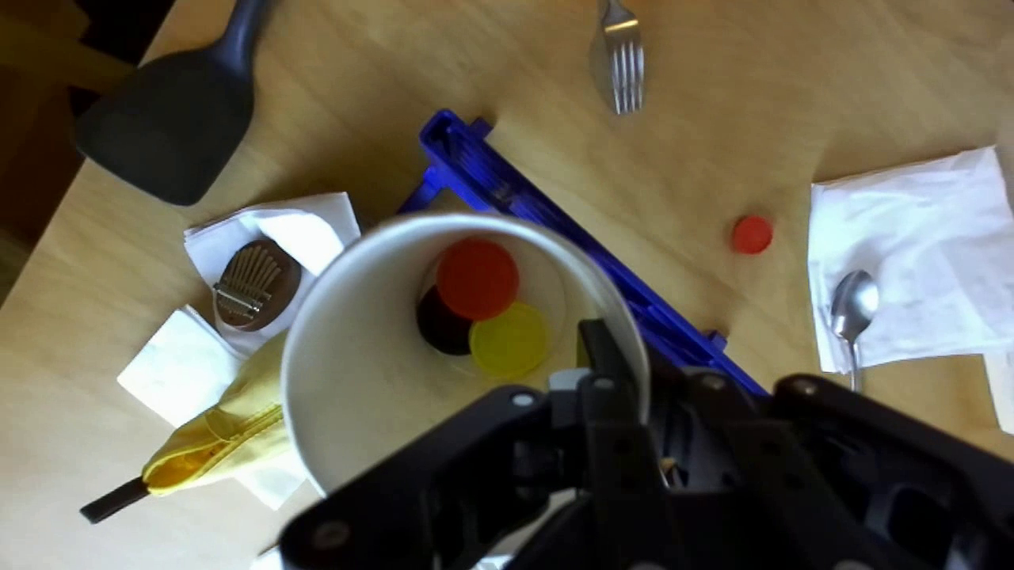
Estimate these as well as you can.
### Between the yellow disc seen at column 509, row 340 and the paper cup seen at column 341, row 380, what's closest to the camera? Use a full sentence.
Between the yellow disc seen at column 509, row 340 and the paper cup seen at column 341, row 380, the lens is nearest to the paper cup.

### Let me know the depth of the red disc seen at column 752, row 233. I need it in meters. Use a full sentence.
From where the picture was taken, the red disc seen at column 752, row 233 is about 0.476 meters away.

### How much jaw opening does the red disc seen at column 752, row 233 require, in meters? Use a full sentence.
Edge to edge, the red disc seen at column 752, row 233 spans 0.034 meters.

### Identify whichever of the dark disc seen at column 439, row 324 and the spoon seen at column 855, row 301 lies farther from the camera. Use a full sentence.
Comparing the dark disc seen at column 439, row 324 with the spoon seen at column 855, row 301, the object at greater depth is the spoon.

